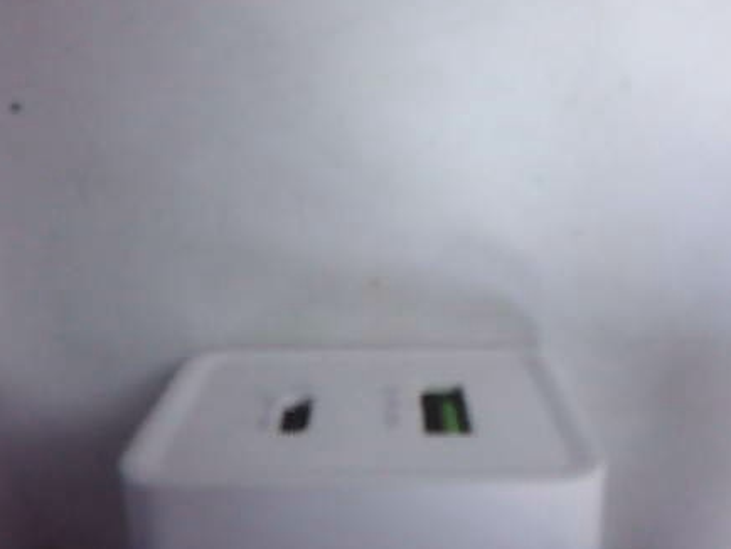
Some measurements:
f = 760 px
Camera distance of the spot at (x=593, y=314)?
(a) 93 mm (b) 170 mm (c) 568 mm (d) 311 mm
(a) 93 mm
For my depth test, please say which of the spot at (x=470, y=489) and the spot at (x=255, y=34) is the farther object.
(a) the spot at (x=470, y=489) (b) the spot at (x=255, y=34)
(b) the spot at (x=255, y=34)
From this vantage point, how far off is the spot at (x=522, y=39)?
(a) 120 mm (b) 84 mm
(b) 84 mm
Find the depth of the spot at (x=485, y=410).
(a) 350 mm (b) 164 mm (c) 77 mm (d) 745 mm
(c) 77 mm
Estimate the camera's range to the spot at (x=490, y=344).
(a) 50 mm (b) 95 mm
(b) 95 mm
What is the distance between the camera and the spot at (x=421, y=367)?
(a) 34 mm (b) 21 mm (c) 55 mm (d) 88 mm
(d) 88 mm
